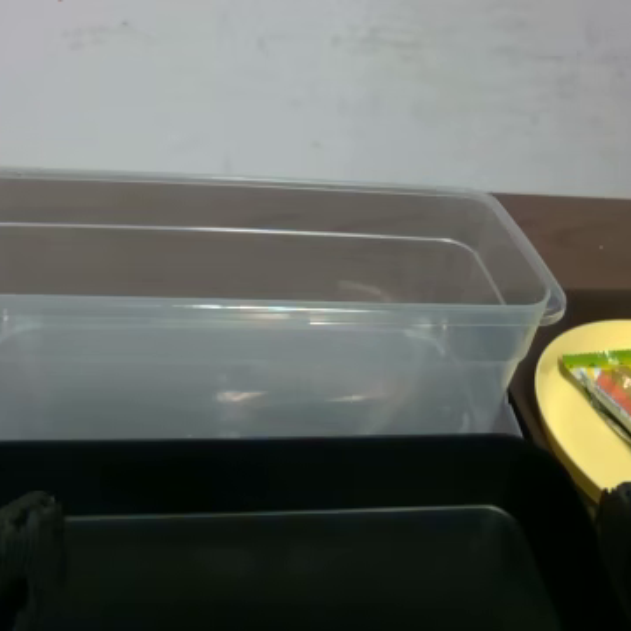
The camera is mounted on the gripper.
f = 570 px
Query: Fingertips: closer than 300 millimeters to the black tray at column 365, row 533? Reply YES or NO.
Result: YES
